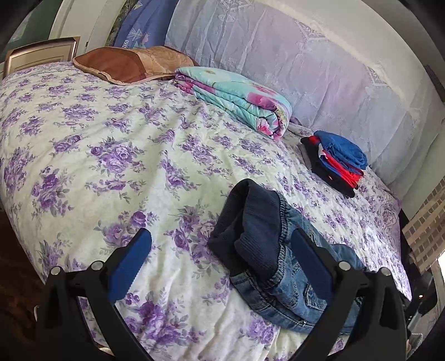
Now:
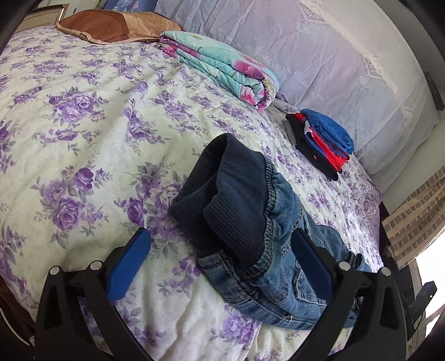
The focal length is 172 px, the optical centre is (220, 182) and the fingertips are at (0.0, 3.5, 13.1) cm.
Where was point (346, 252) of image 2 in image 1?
[362, 266]
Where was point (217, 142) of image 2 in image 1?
[241, 186]
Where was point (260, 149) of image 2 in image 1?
[278, 181]
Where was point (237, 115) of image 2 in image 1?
[255, 150]
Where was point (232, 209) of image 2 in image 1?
[254, 241]
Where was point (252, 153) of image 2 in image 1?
[268, 194]
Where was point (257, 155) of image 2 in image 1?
[273, 195]
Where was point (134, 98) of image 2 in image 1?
[166, 149]
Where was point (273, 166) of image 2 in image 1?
[287, 201]
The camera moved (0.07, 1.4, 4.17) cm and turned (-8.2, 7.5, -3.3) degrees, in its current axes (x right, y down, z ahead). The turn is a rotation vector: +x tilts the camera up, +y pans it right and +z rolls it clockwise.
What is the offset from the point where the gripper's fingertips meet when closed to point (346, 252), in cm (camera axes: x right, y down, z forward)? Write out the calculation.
Match in image 1: (362, 266)
Lens distortion: too large to triangulate
Estimated depth ~ 22.8 cm
Right of the camera ~ 22.8 cm
Down from the camera ~ 12.5 cm
Offset = (right, down, depth) - fingertips = (22.8, 12.5, 22.8) - (0.0, 3.5, 13.1) = (22.8, 9.0, 9.7) cm
If I closed now, would that point be between the fingertips? no
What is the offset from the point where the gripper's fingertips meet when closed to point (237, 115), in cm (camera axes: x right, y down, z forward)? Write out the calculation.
Match in image 1: (255, 150)
Lens distortion: too large to triangulate
Estimated depth ~ 33.2 cm
Right of the camera ~ 3.3 cm
Down from the camera ~ -13.8 cm
Offset = (right, down, depth) - fingertips = (3.3, -13.8, 33.2) - (0.0, 3.5, 13.1) = (3.3, -17.3, 20.1) cm
If I closed now, would that point be between the fingertips? no
